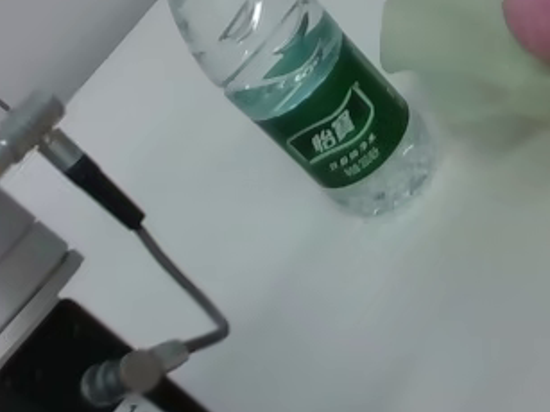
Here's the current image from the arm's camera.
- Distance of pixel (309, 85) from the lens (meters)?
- 0.475 meters
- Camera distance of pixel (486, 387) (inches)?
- 16.5 inches
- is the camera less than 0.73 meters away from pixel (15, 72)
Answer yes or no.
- no
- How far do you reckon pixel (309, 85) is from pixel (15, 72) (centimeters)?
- 50.6 centimeters
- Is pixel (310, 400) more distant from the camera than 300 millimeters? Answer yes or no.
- yes
